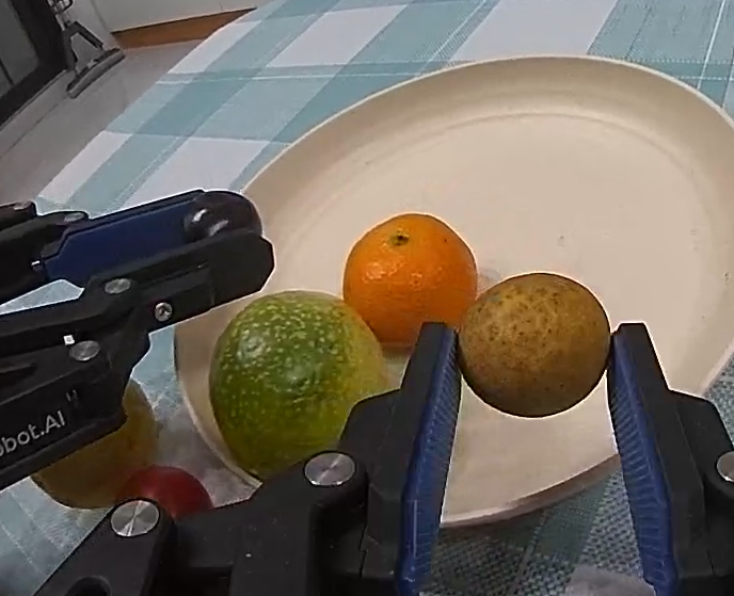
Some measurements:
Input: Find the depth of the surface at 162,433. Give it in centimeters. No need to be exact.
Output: 23
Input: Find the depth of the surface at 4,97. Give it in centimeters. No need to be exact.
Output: 210
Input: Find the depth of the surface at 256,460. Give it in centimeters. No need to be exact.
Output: 16
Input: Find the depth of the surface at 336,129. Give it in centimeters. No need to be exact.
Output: 27
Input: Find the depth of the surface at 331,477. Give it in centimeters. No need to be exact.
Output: 9
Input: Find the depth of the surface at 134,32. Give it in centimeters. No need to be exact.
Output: 223
